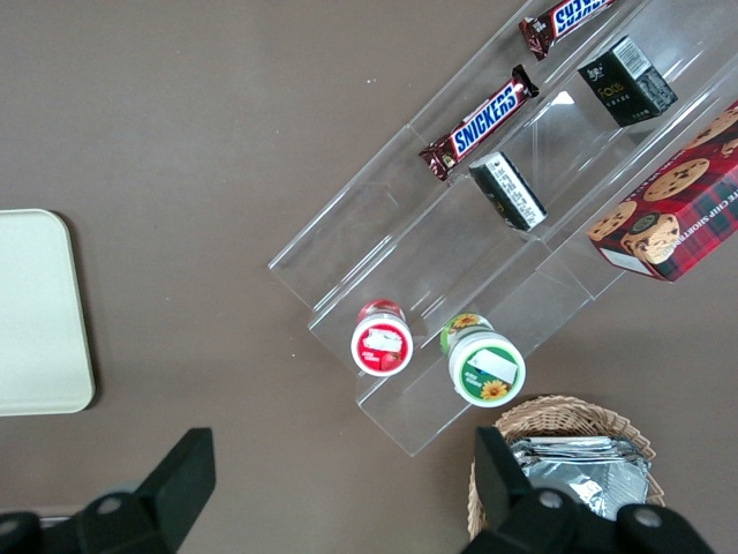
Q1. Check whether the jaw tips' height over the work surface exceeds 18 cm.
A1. Yes

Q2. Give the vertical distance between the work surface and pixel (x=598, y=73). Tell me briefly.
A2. It's 12.0 cm up.

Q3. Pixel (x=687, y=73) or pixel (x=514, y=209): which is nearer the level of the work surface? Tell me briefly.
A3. It's pixel (x=687, y=73).

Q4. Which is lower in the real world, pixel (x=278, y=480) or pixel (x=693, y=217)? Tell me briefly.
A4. It's pixel (x=278, y=480).

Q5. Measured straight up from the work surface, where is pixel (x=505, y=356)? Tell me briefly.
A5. Its height is 23.2 cm.

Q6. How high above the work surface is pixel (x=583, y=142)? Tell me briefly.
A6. Its height is 2.0 cm.

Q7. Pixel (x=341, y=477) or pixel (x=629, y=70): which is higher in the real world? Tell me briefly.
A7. Pixel (x=629, y=70) is higher.

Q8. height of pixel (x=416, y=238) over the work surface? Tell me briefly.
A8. It's 8.5 cm up.

